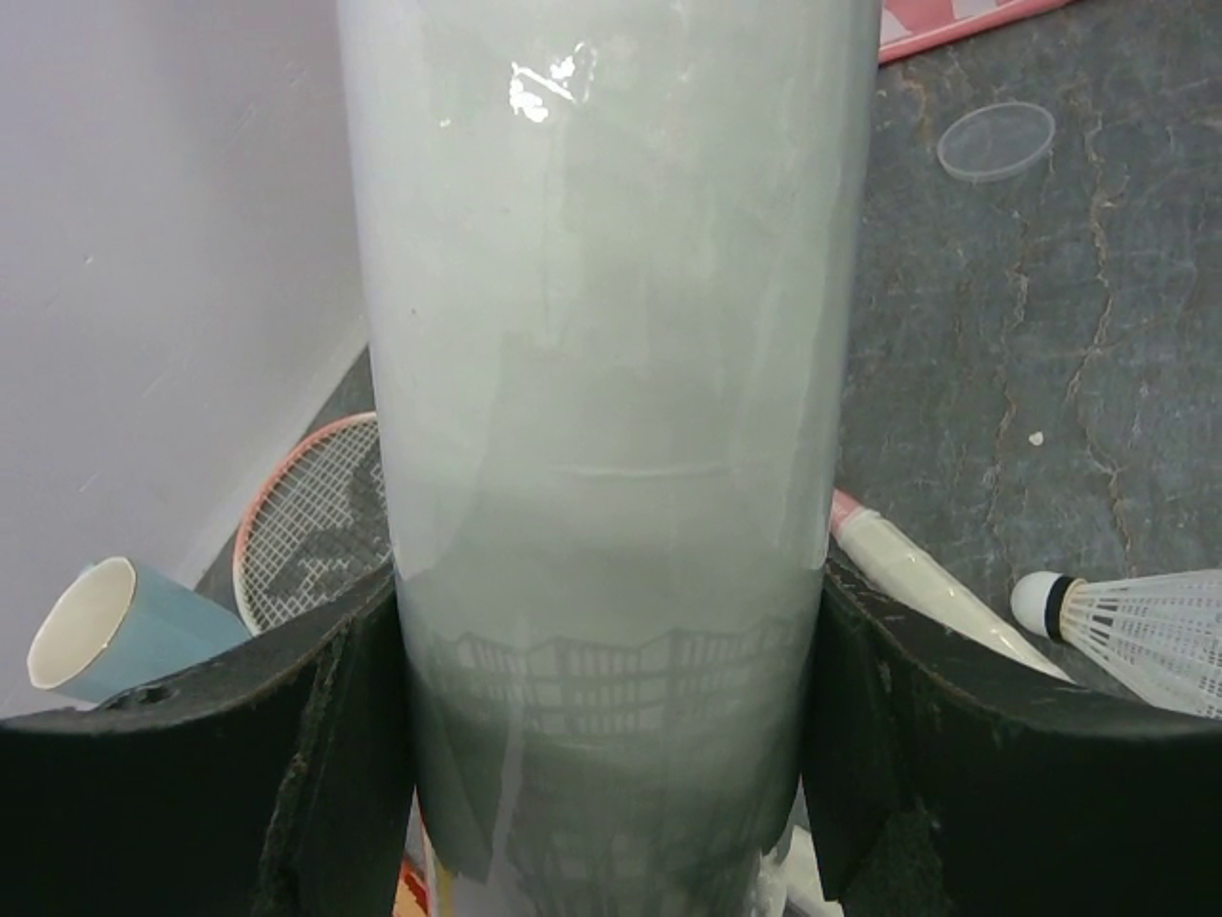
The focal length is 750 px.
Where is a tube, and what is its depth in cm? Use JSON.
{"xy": [608, 190], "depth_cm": 7.3}
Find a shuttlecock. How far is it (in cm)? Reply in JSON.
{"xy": [1152, 631], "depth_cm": 27.7}
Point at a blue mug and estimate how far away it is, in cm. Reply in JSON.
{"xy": [125, 629], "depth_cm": 42.0}
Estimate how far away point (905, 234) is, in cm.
46.4
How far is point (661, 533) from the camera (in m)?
0.084
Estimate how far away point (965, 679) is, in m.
0.074
